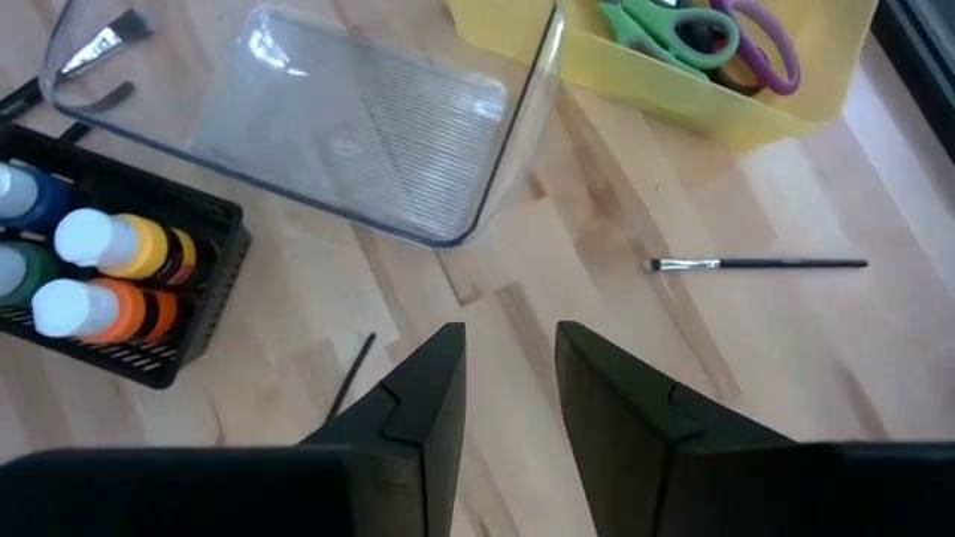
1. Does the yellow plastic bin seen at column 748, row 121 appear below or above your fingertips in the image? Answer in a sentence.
The yellow plastic bin seen at column 748, row 121 appears above the fingertips in the image.
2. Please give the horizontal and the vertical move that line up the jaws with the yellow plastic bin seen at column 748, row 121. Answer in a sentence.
Pointing the fingers straight at the yellow plastic bin calls for a shift of 15.8cm right and 3.5cm up.
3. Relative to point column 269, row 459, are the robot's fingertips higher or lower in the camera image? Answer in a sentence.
The robot's fingertips are higher in the camera image.
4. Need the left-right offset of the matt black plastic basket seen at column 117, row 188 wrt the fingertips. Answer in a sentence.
To be in line with the matt black plastic basket, the fingertips should slide 24.3cm left.
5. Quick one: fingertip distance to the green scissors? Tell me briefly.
Straight-line range from the fingertips to the green scissors: 31.4cm.
